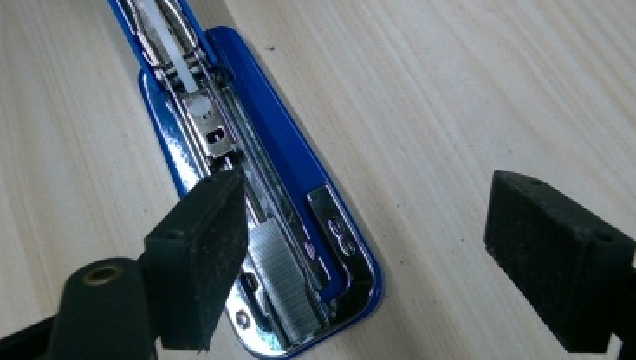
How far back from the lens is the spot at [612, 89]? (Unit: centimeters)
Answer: Roughly 14.9 centimeters.
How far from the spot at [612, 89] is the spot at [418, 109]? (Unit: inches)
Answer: Approximately 3.2 inches.
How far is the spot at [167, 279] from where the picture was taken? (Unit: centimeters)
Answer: Approximately 6.7 centimeters.
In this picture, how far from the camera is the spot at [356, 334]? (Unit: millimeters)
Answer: The spot at [356, 334] sits about 142 millimeters away.
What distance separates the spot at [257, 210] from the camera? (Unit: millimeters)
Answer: Approximately 134 millimeters.
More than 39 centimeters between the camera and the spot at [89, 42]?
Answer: No
